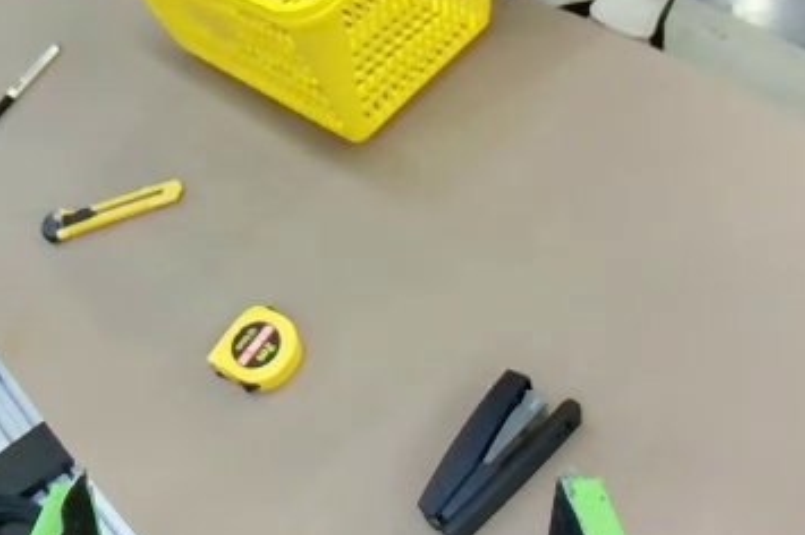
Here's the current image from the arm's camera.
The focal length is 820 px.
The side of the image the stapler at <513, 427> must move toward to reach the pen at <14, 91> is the left.
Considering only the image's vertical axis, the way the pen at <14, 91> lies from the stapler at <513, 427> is up.
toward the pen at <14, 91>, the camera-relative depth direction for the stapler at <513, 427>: farther
